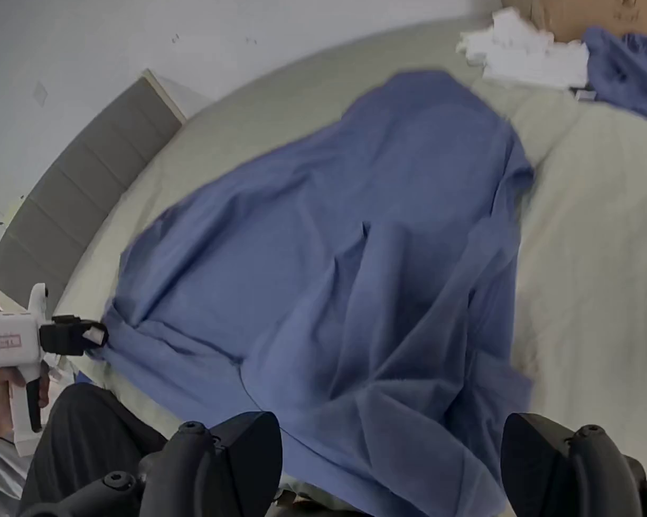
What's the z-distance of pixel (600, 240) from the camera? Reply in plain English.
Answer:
Measured from the camera, pixel (600, 240) is 150 mm away.
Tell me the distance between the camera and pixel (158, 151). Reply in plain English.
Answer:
The image puts pixel (158, 151) at a depth of 1293 mm.
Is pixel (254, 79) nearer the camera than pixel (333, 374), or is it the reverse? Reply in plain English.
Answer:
Of pixel (333, 374) and pixel (254, 79), the one nearer the lens is pixel (333, 374).
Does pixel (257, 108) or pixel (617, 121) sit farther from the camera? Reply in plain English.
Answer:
Of pixel (257, 108) and pixel (617, 121), the camera is farther from pixel (257, 108).
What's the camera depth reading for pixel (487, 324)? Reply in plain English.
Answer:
The depth of pixel (487, 324) is 153 mm.
